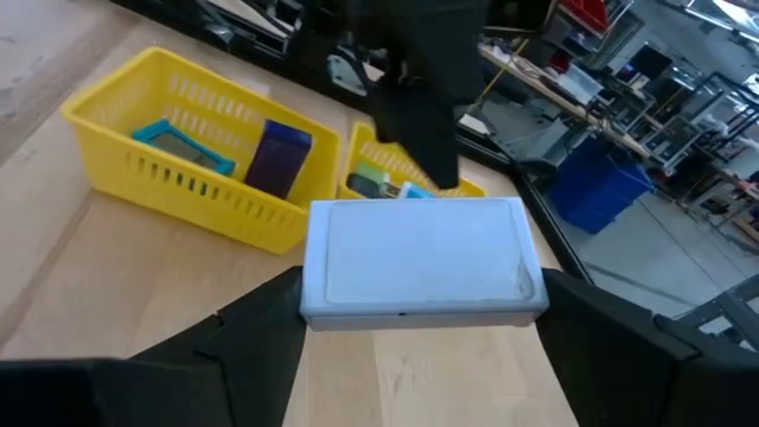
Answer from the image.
Operator: For my lab report, what is the width of the white block? Report lengths in cm.
Robot: 3.3 cm
Operator: Report the longest visible dimension of the white block. Report lengths in cm.
Robot: 5.9 cm
Operator: At what distance from the camera does the white block appear? Report lengths in cm.
Robot: 9.6 cm
